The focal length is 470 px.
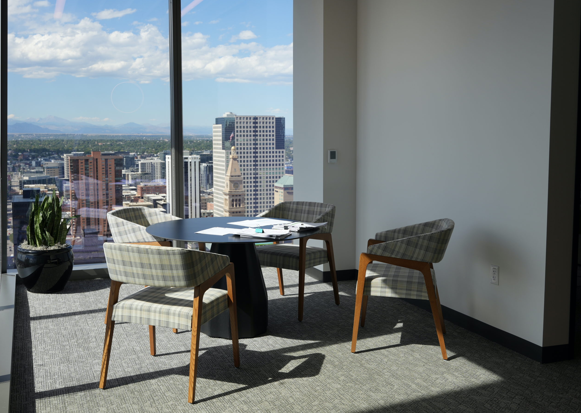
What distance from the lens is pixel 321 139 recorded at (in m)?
4.56

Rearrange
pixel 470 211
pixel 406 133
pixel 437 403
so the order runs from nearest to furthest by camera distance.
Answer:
pixel 437 403 → pixel 470 211 → pixel 406 133

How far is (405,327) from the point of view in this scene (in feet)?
11.2

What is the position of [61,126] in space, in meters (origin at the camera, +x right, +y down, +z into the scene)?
(-2.29, -0.80, 4.66)

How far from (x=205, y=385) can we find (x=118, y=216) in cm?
164

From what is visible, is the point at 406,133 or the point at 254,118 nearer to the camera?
the point at 406,133

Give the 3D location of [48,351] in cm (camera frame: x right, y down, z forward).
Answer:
(-154, 92, 296)

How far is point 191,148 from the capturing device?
202 inches

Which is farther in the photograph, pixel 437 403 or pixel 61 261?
pixel 61 261

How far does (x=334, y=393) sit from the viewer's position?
2450mm

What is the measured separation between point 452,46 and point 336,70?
1.36 metres

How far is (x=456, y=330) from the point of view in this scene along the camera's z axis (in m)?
3.33

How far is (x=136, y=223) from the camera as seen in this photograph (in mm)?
3517

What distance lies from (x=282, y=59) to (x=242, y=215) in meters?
1.88

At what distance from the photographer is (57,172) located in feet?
15.4

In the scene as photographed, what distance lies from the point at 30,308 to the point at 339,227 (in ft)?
9.27

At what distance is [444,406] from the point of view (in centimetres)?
232

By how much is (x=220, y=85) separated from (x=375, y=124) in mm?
1881

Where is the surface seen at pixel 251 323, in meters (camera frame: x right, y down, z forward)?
(-0.26, 0.80, 3.18)

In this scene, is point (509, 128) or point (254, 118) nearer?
point (509, 128)

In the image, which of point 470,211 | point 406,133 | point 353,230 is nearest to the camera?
point 470,211

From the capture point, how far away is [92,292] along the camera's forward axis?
169 inches

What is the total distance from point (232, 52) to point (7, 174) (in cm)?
262
